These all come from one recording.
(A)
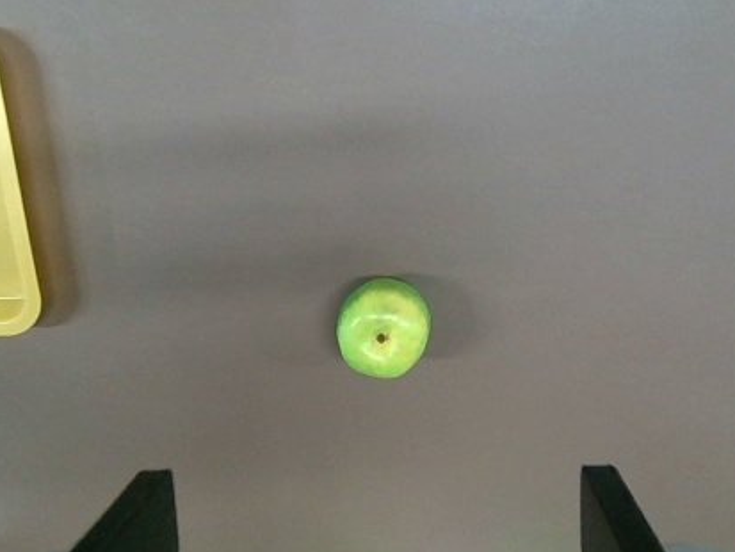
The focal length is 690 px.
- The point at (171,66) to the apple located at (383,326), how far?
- About 27.5 centimetres
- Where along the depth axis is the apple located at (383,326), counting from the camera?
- About 55.7 centimetres
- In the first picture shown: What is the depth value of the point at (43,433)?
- About 70.3 centimetres
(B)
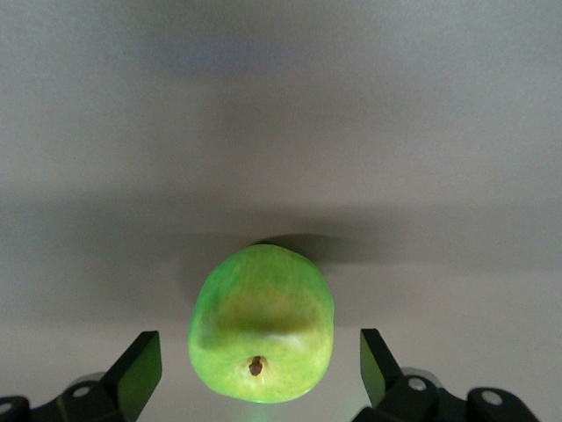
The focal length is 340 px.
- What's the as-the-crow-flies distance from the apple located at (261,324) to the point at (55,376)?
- About 28.2 centimetres
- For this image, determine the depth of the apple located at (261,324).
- About 15.3 centimetres
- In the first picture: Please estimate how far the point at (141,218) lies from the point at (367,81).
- About 23.2 centimetres
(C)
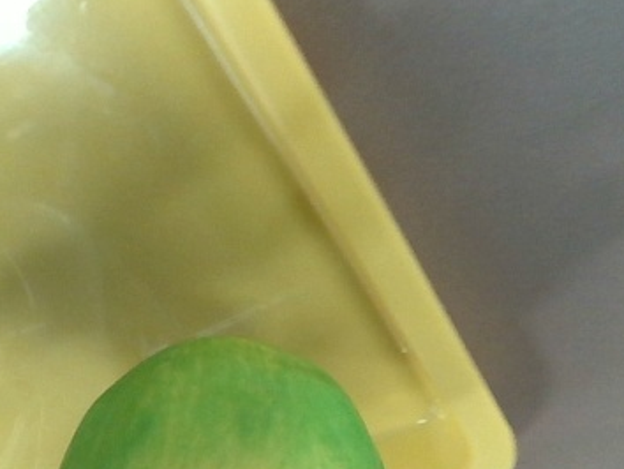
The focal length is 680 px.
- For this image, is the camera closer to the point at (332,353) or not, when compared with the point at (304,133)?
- No
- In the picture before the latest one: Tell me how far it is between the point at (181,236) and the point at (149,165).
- About 4.7 centimetres
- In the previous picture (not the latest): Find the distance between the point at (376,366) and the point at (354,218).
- About 8.2 centimetres
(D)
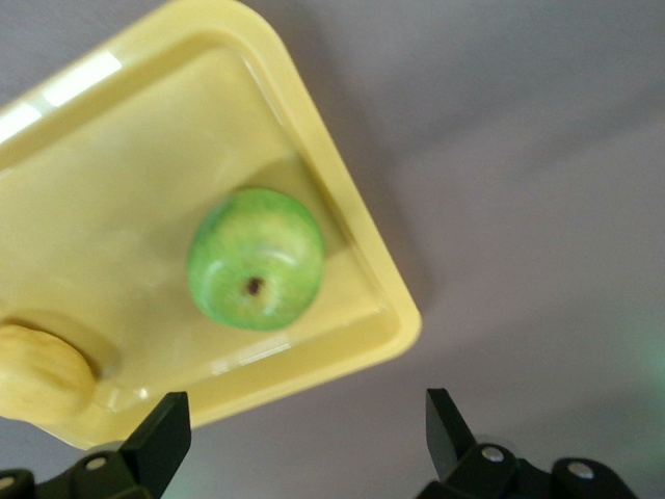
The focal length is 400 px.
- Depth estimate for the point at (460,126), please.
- About 23.9 centimetres
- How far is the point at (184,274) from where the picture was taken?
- About 28.8 centimetres
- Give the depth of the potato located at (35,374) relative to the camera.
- About 28.1 centimetres
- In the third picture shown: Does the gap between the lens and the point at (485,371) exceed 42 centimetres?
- No
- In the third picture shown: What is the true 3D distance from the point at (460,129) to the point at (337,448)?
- About 10.9 centimetres
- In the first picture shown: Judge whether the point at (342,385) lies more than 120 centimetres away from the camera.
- No
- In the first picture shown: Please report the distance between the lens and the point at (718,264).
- About 57.3 centimetres
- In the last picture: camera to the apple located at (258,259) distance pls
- About 20.2 centimetres
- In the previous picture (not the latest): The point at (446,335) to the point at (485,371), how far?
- About 5.4 centimetres
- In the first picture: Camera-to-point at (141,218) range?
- About 61.6 centimetres
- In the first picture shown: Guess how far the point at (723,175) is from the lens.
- About 54.6 centimetres
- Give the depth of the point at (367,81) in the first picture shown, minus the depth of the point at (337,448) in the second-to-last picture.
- 41.9 centimetres
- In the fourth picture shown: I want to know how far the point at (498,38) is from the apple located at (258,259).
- About 17.2 centimetres
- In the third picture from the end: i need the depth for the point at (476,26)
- About 13.1 centimetres
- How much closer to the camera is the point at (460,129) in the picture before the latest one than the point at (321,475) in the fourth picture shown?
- 26.6 centimetres
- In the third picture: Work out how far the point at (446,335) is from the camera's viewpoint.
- About 20.8 centimetres
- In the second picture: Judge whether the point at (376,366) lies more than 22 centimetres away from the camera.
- No
